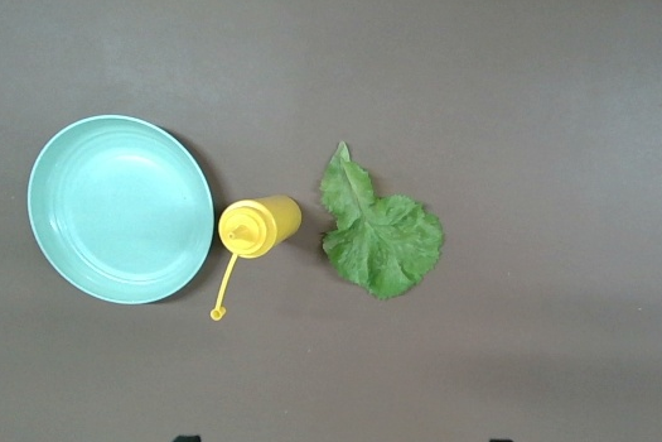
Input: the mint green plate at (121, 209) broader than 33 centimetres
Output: No
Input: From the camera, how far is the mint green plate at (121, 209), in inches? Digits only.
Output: 20.9
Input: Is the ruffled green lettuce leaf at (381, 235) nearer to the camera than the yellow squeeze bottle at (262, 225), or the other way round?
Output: yellow squeeze bottle
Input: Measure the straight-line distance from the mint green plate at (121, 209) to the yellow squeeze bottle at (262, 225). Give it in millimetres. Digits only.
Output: 239
